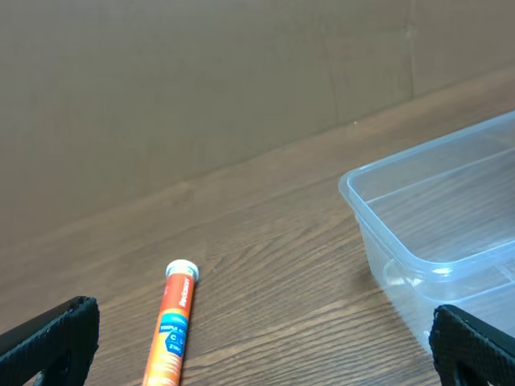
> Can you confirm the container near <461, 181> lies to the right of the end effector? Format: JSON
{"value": true}
